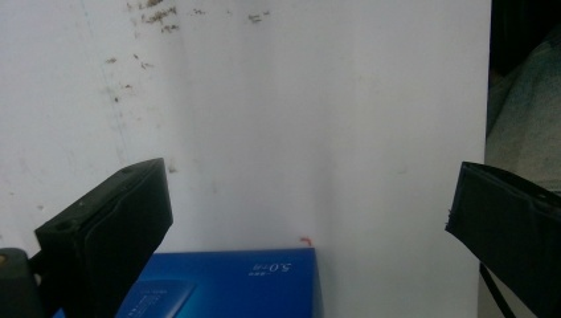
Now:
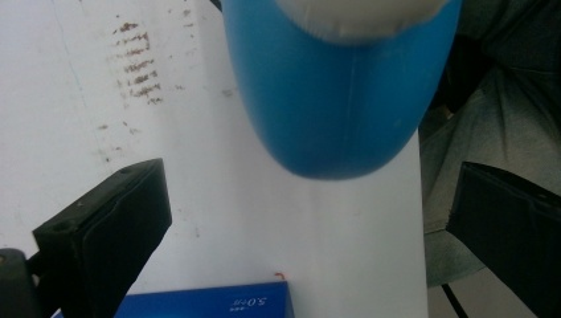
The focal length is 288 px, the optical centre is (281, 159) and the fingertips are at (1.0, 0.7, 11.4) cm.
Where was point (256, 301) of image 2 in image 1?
[278, 267]
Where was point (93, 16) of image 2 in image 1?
out of view
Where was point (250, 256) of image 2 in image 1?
[273, 217]
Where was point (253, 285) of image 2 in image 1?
[276, 250]
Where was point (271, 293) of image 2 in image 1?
[297, 260]
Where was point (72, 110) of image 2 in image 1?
[78, 40]
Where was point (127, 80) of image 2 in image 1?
[138, 2]
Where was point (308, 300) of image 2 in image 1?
[337, 270]
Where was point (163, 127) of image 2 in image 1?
[178, 61]
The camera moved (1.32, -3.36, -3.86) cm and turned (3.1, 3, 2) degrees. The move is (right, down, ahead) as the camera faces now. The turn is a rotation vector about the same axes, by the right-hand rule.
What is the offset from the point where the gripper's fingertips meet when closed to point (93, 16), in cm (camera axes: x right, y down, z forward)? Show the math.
Match in image 1: out of view, so can't triangulate
Depth by eye ≈ 25.1 cm
Right of the camera ≈ -16.6 cm
Down from the camera ≈ -12.6 cm
From the fingertips = (right, down, depth) − fingertips = (-16.6, -12.6, 25.1) − (1.0, 0.7, 11.4) = (-17.6, -13.3, 13.7) cm
Between the fingers? no
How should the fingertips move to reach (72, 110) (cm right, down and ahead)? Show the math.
Match in image 1: (78, 40)
Lens distortion: small
With the camera's turn undone = (78, 40) rotated by (-3.1, -3, -2) degrees = (55, 61)
Disparity in y = 61 − 110 = -49 px
Pixels from centre = 61 − 159 = -98 px
Depth = (focal length × move down − pixels from centre × move ahead) / disparity = (288 × (-3.36) − (-98) × (-3.86)) / (-49) = (-967.68 − 378.28) / (-49) = -1345.96 / (-49) = 27.5 cm
Right of the camera ≈ -20.2 cm
Down from the camera ≈ -4.7 cm
From the fingertips = (right, down, depth) − fingertips = (-20.2, -4.7, 27.5) − (1.0, 0.7, 11.4) = (-21.2, -5.4, 16.1) cm
Between the fingers? no
